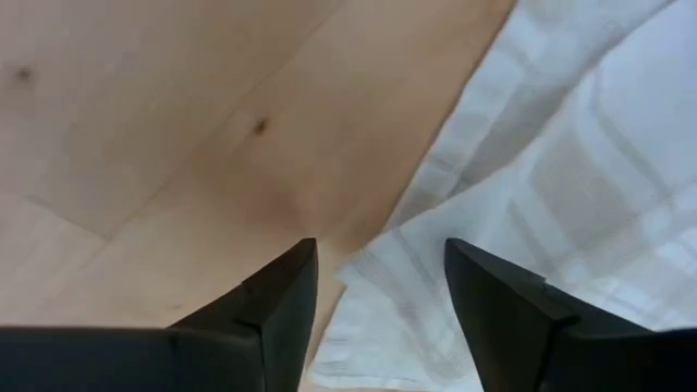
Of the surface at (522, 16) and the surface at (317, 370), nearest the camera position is the surface at (522, 16).
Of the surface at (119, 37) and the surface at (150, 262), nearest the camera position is the surface at (119, 37).
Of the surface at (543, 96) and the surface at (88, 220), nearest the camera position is the surface at (88, 220).
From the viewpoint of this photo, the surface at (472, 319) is 9.0cm away.
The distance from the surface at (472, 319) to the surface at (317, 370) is 8.1cm.
